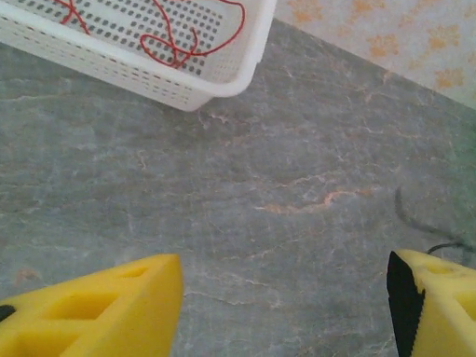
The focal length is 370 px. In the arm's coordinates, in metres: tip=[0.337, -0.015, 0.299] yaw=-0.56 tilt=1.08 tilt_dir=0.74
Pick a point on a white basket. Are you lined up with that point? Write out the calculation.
White basket: at (255, 49)
Spot straight below the gripper: (139, 334)
Offset right in the image ~ 0.052 m
Offset up in the image ~ 0.258 m
Image right, in the arm's axes = (cos(yaw), sin(yaw)) = (cos(-0.56), sin(-0.56)) = (0.847, -0.531)
Image up, in the arm's axes = (-sin(yaw), cos(yaw)) = (0.531, 0.847)
Move = offset right * image right + offset up * image up = 0.052 * (0.847, -0.531) + 0.258 * (0.531, 0.847) = (0.181, 0.191) m
Goal = tip + move = (0.337, -0.015) + (0.181, 0.191) = (0.518, 0.176) m
Distance to move = sqrt(0.181**2 + 0.191**2) = 0.263 m
Lined up (within 0.02 m)? 0.263 >= 0.02, so no
